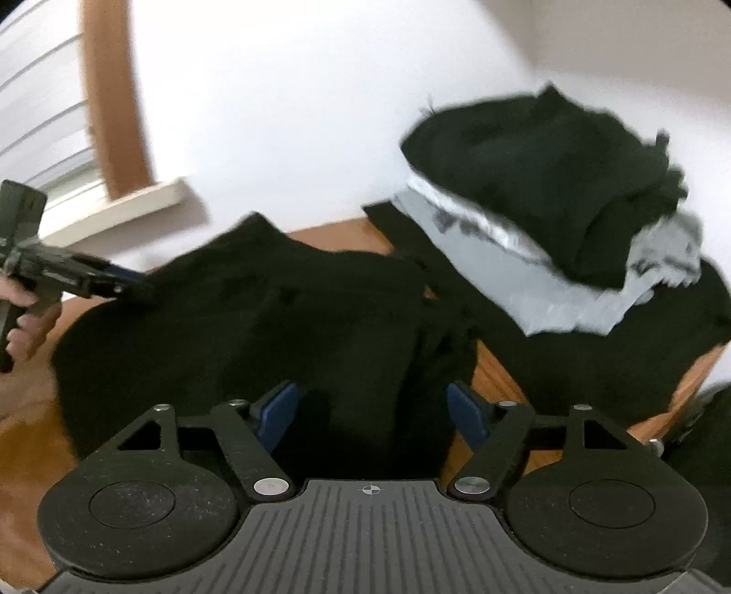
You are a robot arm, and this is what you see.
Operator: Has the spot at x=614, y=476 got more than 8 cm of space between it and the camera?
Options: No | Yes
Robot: No
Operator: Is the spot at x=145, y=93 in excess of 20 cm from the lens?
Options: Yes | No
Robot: Yes
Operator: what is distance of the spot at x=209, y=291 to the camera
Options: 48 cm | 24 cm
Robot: 24 cm
